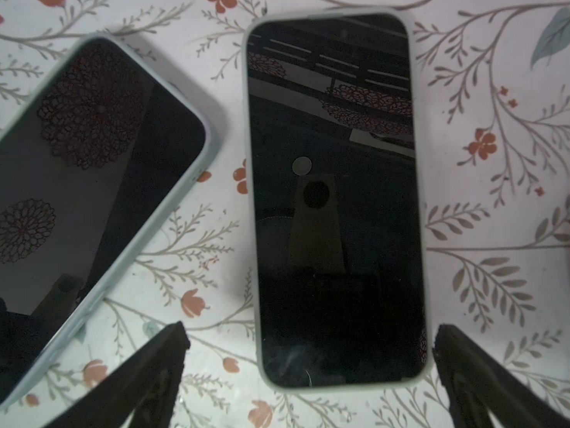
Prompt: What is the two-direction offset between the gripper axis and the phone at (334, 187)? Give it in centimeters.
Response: 0.9 right / 3.8 up

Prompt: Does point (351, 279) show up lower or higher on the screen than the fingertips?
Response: higher

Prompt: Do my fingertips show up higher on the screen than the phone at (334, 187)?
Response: no

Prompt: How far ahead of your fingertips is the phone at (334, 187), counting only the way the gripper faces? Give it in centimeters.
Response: 4.4

